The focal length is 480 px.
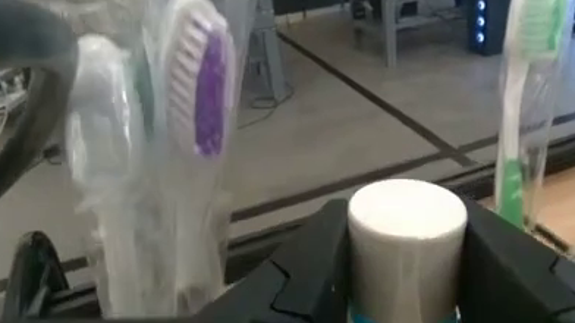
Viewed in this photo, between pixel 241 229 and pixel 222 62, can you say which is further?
pixel 241 229

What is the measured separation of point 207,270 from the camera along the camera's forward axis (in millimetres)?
115

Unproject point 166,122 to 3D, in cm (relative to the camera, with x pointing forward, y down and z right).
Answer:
(9.3, -0.8, -2.2)

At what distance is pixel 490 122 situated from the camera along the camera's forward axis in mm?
2399

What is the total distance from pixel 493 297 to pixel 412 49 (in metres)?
3.94

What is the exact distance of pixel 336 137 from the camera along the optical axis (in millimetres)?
2519

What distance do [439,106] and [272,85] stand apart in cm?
113.4

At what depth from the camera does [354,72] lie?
11.313 feet

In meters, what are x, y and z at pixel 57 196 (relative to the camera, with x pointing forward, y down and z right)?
(2.440, 0.156, -1.073)

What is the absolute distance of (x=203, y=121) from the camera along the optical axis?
0.305 feet

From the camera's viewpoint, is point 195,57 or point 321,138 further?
point 321,138

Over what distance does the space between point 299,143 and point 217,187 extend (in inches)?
95.53

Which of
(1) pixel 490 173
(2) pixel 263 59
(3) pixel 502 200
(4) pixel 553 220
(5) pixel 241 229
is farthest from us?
(2) pixel 263 59

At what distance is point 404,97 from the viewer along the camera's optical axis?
287.3 centimetres

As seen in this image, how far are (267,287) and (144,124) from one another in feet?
0.15

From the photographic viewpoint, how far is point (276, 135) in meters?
2.65

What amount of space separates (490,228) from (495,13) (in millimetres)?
3565

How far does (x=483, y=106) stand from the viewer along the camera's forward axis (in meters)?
2.59

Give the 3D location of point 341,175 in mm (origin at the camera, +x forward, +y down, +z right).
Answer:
(2159, 62, 247)

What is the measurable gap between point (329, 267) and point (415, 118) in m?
2.62

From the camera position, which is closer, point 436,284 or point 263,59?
point 436,284

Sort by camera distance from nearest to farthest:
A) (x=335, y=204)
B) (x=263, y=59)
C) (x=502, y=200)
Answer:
(x=335, y=204)
(x=502, y=200)
(x=263, y=59)

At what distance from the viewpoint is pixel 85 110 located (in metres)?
0.09
